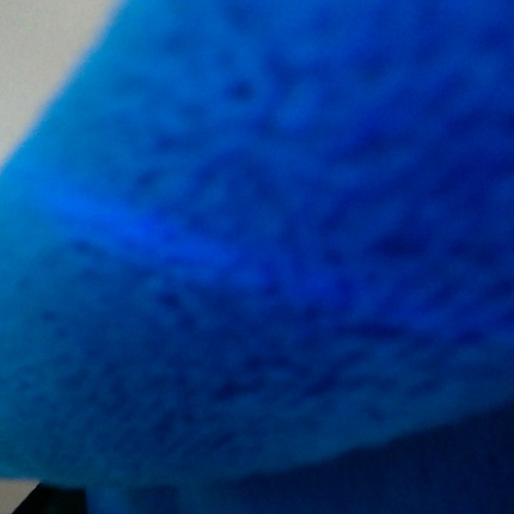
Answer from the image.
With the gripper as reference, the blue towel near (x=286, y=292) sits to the right.
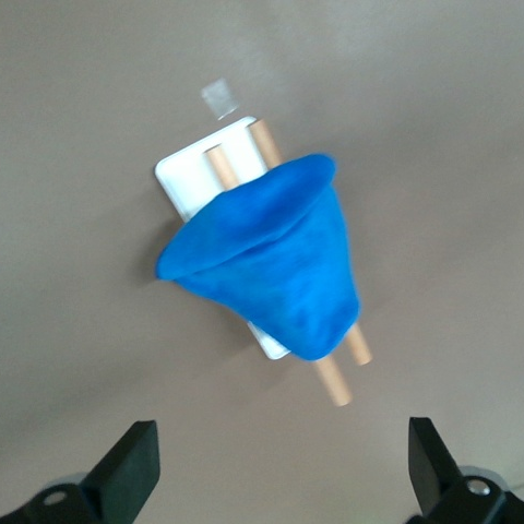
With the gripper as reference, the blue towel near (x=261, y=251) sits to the left.
